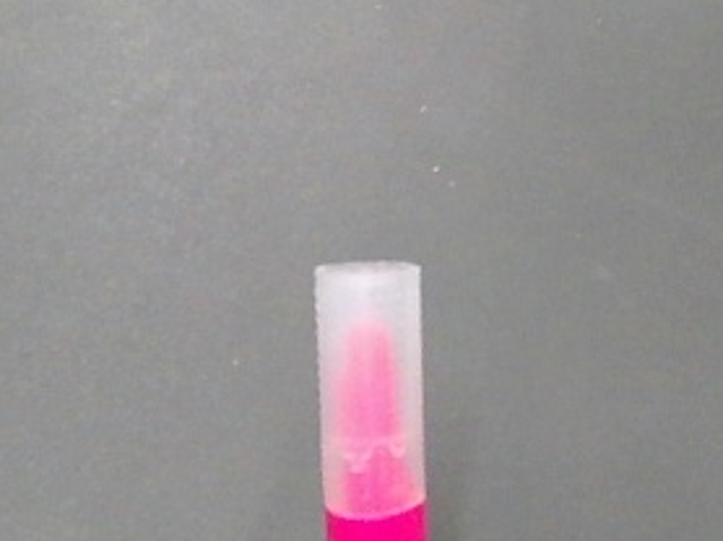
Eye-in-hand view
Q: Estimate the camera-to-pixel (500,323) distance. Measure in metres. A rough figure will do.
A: around 0.34 m
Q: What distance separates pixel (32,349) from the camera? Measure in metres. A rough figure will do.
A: around 0.30 m
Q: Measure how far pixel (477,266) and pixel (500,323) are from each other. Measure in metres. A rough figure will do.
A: around 0.02 m
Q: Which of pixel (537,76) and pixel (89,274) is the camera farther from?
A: pixel (537,76)
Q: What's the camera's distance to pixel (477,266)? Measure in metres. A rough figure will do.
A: around 0.35 m
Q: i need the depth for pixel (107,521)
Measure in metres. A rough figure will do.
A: around 0.28 m
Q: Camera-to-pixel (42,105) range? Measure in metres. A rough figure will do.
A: around 0.35 m
